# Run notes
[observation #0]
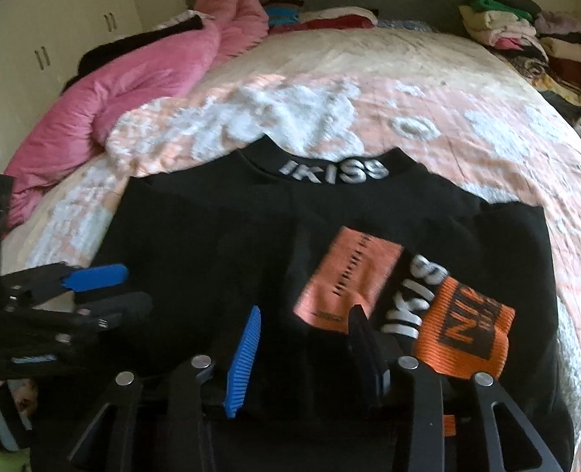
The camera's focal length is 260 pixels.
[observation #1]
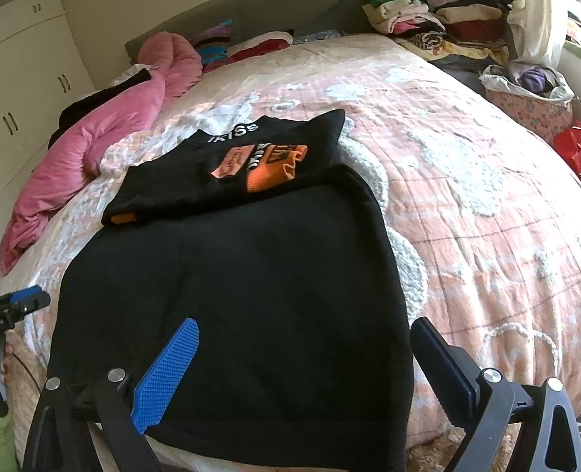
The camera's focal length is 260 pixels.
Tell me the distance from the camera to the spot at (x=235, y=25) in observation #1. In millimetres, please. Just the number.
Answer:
1453
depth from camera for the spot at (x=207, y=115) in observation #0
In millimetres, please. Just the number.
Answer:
393
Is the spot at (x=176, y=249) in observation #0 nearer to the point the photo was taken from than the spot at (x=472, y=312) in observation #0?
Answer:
nope
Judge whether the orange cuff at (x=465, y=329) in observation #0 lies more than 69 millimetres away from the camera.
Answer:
yep
